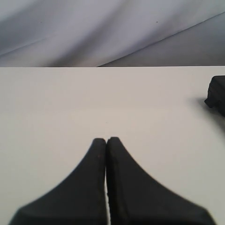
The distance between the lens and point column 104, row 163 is 9.3cm.
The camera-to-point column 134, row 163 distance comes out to 9.0cm.
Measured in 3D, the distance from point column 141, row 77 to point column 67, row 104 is 22.3cm.
